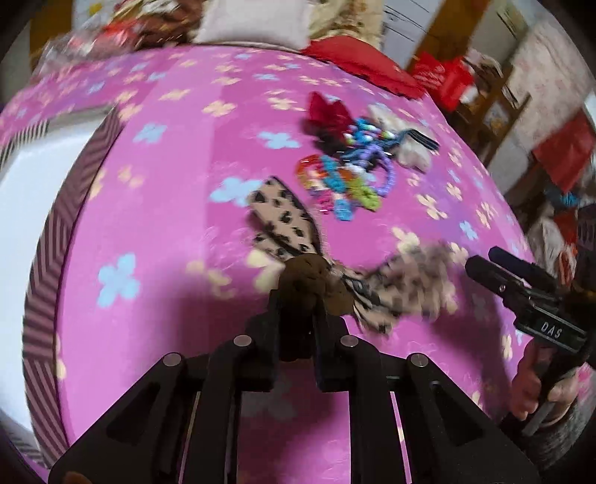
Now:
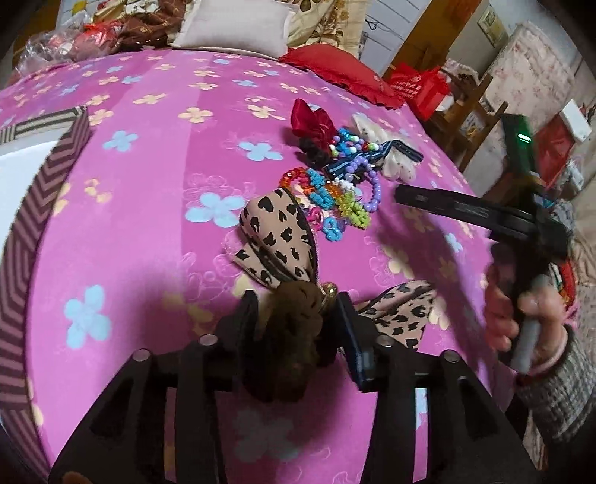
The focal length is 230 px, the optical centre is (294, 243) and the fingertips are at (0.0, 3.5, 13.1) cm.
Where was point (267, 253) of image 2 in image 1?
[272, 235]
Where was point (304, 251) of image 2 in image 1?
[308, 229]
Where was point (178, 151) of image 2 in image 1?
[203, 141]
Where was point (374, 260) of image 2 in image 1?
[382, 241]
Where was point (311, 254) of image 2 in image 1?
[314, 232]
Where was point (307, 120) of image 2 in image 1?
[324, 111]
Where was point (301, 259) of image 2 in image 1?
[307, 236]
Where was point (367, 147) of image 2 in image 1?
[382, 136]
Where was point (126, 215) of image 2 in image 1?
[156, 197]
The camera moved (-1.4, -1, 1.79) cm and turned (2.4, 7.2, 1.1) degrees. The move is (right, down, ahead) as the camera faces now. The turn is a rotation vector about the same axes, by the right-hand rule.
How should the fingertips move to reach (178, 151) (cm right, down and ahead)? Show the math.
Match in image 1: (203, 141)
Lens distortion: too large to triangulate
Depth by eye: about 18.0 cm
Right of the camera: about -10.7 cm
Down from the camera: about -8.5 cm
Offset = (right, down, depth) - fingertips = (-10.7, -8.5, 18.0) - (0.0, 3.5, 13.1) = (-10.7, -12.0, 4.9) cm
Would closing now pinch that exact spot? no
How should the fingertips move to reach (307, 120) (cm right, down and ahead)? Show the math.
Match in image 1: (324, 111)
Lens distortion: too large to triangulate
Depth by eye: about 23.4 cm
Right of the camera: about 1.5 cm
Down from the camera: about -14.0 cm
Offset = (right, down, depth) - fingertips = (1.5, -14.0, 23.4) - (0.0, 3.5, 13.1) = (1.5, -17.5, 10.3) cm
Would closing now pinch that exact spot? no
